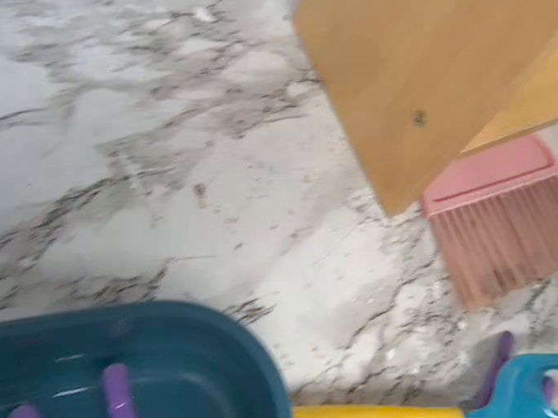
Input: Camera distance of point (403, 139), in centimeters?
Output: The distance between the lens and point (403, 139) is 30.4 centimeters.
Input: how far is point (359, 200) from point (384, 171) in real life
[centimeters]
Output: The Euclidean distance from point (384, 171) to point (359, 200) measures 2.6 centimeters.
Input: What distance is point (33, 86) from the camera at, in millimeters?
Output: Point (33, 86) lies at roughly 345 millimeters from the camera.
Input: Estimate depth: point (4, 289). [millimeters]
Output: The camera sees point (4, 289) at a depth of 302 millimeters.
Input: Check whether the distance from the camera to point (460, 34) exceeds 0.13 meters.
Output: Yes
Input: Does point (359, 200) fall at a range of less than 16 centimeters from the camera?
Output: No
